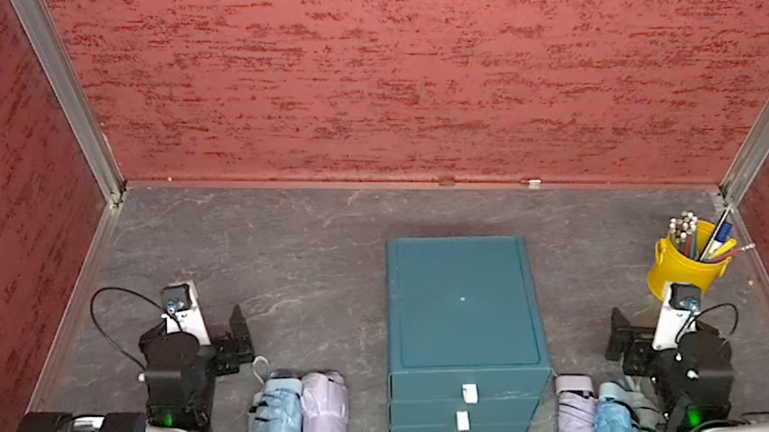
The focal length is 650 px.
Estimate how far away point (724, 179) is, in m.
1.260
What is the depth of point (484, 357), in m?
0.750
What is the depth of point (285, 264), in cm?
111.7
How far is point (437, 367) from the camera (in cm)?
73.8
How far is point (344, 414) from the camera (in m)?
0.903
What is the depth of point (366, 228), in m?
1.166
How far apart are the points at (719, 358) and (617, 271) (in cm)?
40.4
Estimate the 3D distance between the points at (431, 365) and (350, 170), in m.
0.600
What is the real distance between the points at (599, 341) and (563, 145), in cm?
38.1
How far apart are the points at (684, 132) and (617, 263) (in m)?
0.283
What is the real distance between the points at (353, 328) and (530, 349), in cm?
35.6
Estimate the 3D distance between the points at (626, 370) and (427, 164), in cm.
55.2
